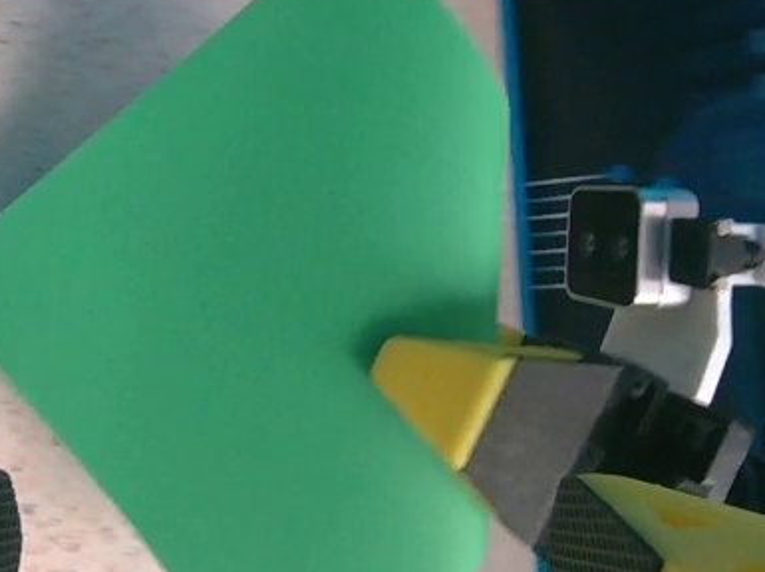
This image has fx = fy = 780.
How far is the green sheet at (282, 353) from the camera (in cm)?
25.1
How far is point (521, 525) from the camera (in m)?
0.224
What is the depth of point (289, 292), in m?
0.250
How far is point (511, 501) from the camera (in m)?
0.223
